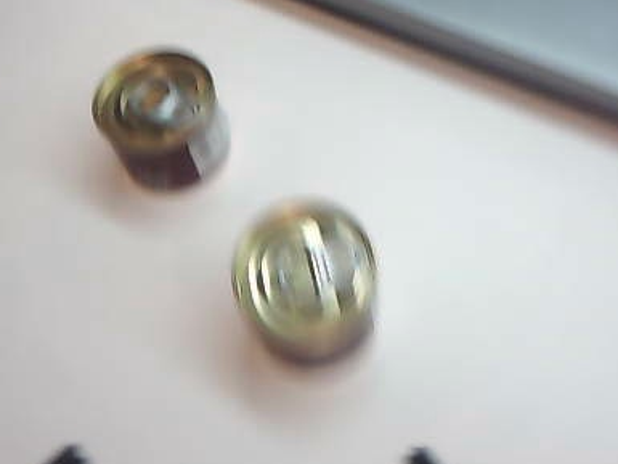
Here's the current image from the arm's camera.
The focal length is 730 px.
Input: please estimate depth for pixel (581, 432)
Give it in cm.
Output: 26.7cm
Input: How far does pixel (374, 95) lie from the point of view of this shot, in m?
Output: 0.356m
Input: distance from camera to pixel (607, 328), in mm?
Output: 285mm
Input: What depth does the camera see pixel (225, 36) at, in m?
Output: 0.388m
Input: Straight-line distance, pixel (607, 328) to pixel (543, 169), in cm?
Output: 7.6cm
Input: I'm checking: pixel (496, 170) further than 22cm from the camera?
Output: yes
